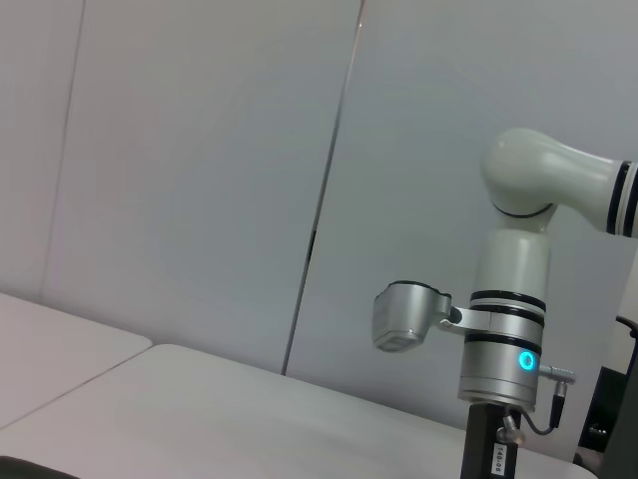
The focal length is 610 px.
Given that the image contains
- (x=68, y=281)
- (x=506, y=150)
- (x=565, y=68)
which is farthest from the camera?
(x=68, y=281)

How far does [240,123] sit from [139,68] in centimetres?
16.0

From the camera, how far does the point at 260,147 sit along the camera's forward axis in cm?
81.1

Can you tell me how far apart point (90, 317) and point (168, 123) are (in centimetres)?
30.5

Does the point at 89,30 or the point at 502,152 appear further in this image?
the point at 89,30

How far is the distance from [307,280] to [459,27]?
14.63 inches

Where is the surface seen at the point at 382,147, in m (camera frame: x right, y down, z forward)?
(0.082, -0.118, 0.782)

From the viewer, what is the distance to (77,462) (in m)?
0.53

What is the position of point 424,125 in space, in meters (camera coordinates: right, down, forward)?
(0.133, -0.143, 0.770)

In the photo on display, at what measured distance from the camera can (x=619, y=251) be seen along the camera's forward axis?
0.75 m

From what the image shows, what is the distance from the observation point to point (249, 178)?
818 mm

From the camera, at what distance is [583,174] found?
1.589ft

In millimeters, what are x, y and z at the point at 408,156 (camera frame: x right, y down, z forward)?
(114, -106, 777)

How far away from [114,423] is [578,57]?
660mm

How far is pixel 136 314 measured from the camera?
87.3cm

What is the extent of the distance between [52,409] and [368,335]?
39.1 cm

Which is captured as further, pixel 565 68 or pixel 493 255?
pixel 565 68

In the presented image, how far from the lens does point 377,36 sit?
2.520 feet

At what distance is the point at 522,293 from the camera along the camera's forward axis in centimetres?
49.9

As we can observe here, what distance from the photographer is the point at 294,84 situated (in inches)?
31.23

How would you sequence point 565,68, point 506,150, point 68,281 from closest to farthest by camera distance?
point 506,150 < point 565,68 < point 68,281

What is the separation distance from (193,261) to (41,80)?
332 millimetres

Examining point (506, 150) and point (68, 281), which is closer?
point (506, 150)
